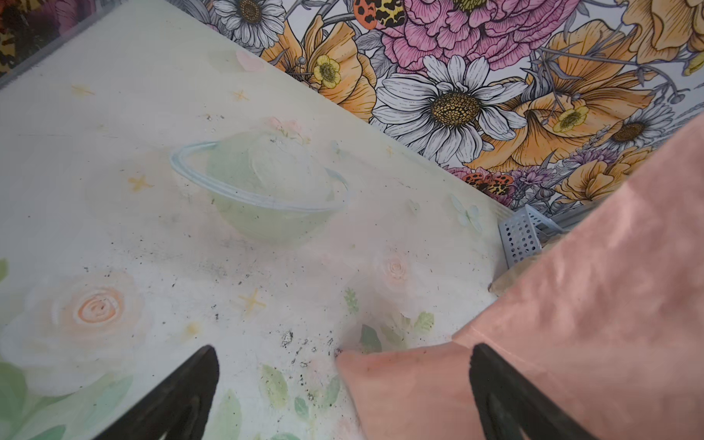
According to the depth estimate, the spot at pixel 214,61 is 43.8 cm from the camera.
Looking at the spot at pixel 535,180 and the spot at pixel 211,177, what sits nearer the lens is the spot at pixel 211,177.
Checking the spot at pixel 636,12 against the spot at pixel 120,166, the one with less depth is the spot at pixel 120,166.
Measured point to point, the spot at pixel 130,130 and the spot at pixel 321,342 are 34.7 cm apart.
